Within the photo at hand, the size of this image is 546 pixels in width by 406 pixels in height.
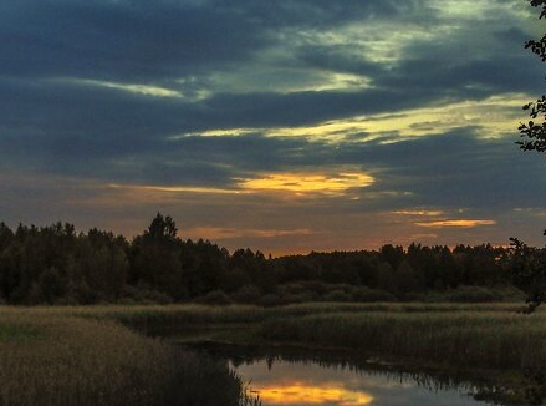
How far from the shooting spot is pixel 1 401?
12.1m

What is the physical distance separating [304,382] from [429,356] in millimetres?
8205

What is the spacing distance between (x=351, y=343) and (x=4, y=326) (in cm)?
1891

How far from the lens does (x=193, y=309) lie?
212 ft

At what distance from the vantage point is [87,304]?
6957 centimetres

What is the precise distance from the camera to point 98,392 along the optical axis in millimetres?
13986

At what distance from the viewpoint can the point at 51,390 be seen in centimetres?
1315

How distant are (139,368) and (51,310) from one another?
30.5 meters

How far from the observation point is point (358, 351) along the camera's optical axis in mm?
36891

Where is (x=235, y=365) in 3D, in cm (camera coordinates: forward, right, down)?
(3086, -158, 698)

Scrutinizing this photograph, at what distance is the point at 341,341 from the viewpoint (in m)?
39.8

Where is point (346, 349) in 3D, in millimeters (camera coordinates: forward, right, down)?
(38407, 3941, 7847)

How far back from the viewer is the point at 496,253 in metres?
7.19

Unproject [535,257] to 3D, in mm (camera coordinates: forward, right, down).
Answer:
(6862, 2497, 523)

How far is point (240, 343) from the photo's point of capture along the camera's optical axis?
41.8 meters

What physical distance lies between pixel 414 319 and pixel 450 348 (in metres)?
9.13

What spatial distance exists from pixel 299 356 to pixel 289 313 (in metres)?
22.1
